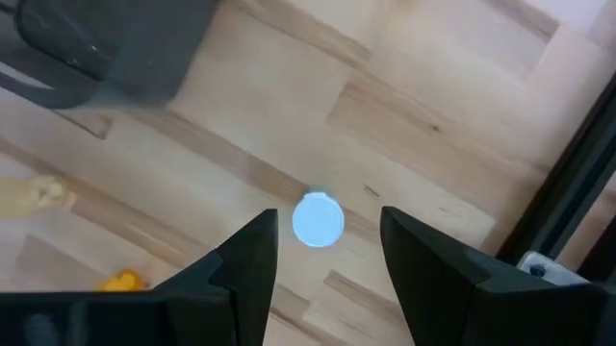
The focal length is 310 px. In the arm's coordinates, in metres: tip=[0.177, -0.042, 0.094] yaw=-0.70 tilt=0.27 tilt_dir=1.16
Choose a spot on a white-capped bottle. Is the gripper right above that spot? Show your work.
White-capped bottle: pixel (318, 220)
Going straight down, the gripper lands at: (334, 200)
Error right in the picture ≈ -0.008 m
Error up in the picture ≈ -0.011 m
Picture right, in the arm's axes = (cos(yaw), sin(yaw)) = (cos(-0.70), sin(-0.70)) = (0.765, -0.644)
Picture up, in the arm's axes = (-sin(yaw), cos(yaw)) = (0.644, 0.765)
Move = error right × picture right + error up × picture up = -0.008 × (0.765, -0.644) + (-0.011) × (0.644, 0.765) = (-0.013, -0.003) m
Goal = tip + move = (0.177, -0.042) + (-0.013, -0.003) = (0.164, -0.045) m
Length of the move = √((-0.013)² + (-0.003)²) = 0.013 m
Lined up (within 0.02 m)? 0.013 < 0.02, so yes
